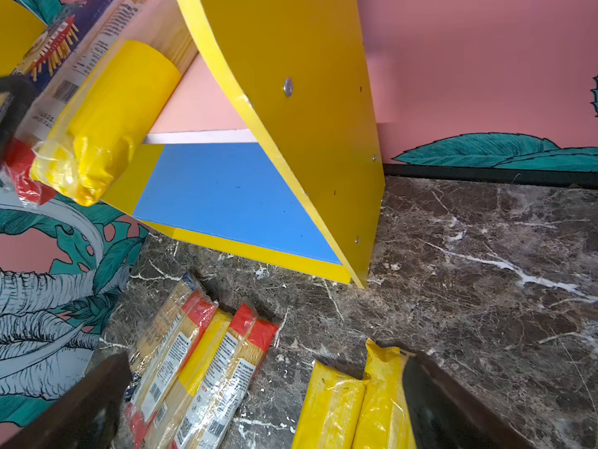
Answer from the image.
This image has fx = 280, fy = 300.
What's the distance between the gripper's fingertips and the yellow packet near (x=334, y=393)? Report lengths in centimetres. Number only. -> 40.4
